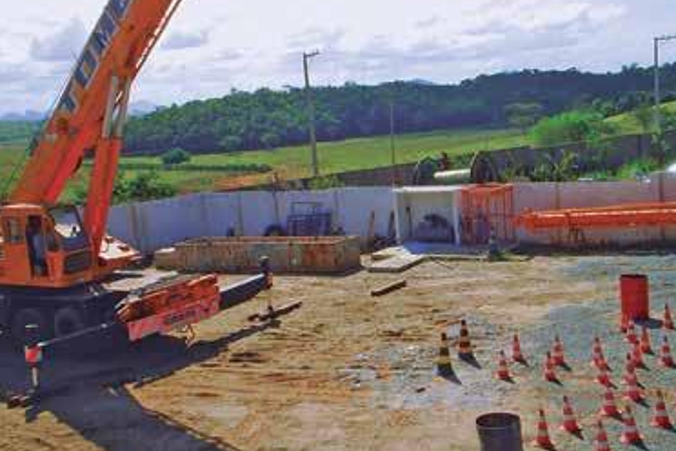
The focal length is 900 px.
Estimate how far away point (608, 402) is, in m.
11.367
